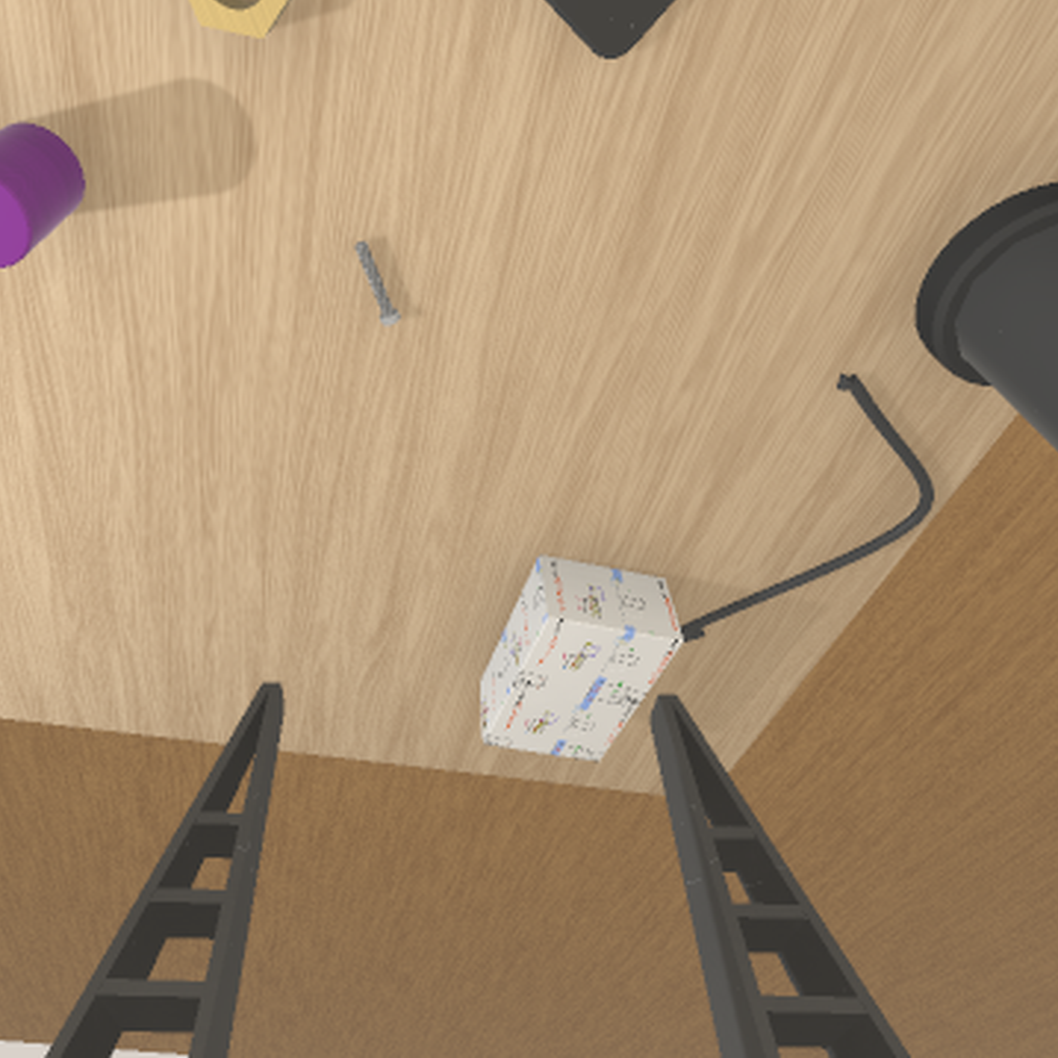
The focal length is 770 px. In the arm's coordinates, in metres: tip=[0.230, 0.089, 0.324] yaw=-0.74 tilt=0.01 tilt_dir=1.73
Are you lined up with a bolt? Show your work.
Bolt: pixel (375, 284)
Going straight down, the gripper lands at: (455, 195)
Offset right in the image ≈ -0.035 m
Offset up in the image ≈ -0.039 m
Image right, in the arm's axes = (cos(yaw), sin(yaw)) = (cos(-0.74), sin(-0.74)) = (0.738, -0.674)
Image up, in the arm's axes = (-sin(yaw), cos(yaw)) = (0.674, 0.738)
Move = offset right × image right + offset up × image up = -0.035 × (0.738, -0.674) + (-0.039) × (0.674, 0.738) = (-0.052, -0.005) m
New position = tip + move = (0.230, 0.089) + (-0.052, -0.005) = (0.178, 0.084) m
Length of the move = √((-0.052)² + (-0.005)²) = 0.052 m
Lined up (within 0.02 m)? 0.052 ≥ 0.02, so no
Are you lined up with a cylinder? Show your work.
Cylinder: pixel (4, 195)
Going straight down, the gripper lands at: (455, 195)
Offset right in the image ≈ -0.165 m
Offset up in the image ≈ 0.012 m
Image right, in the arm's axes = (cos(yaw), sin(yaw)) = (cos(-0.74), sin(-0.74)) = (0.738, -0.674)
Image up, in the arm's axes = (-sin(yaw), cos(yaw)) = (0.674, 0.738)
Move = offset right × image right + offset up × image up = -0.165 × (0.738, -0.674) + 0.012 × (0.674, 0.738) = (-0.114, 0.120) m
New position = tip + move = (0.230, 0.089) + (-0.114, 0.120) = (0.116, 0.209) m
Length of the move = √((-0.114)² + 0.120²) = 0.166 m
Lined up (within 0.02 m)? 0.166 ≥ 0.02, so no
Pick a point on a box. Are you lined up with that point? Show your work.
Box: pixel (576, 658)
Going straight down, the gripper lands at: (455, 195)
Offset right in the image ≈ 0.084 m
Offset up in the image ≈ -0.245 m
Image right, in the arm's axes = (cos(yaw), sin(yaw)) = (cos(-0.74), sin(-0.74)) = (0.738, -0.674)
Image up, in the arm's axes = (-sin(yaw), cos(yaw)) = (0.674, 0.738)
Move = offset right × image right + offset up × image up = 0.084 × (0.738, -0.674) + (-0.245) × (0.674, 0.738) = (-0.103, -0.237) m
New position = tip + move = (0.230, 0.089) + (-0.103, -0.237) = (0.127, -0.148) m
Length of the move = √((-0.103)² + (-0.237)²) = 0.258 m
Lined up (within 0.02 m)? 0.258 ≥ 0.02, so no
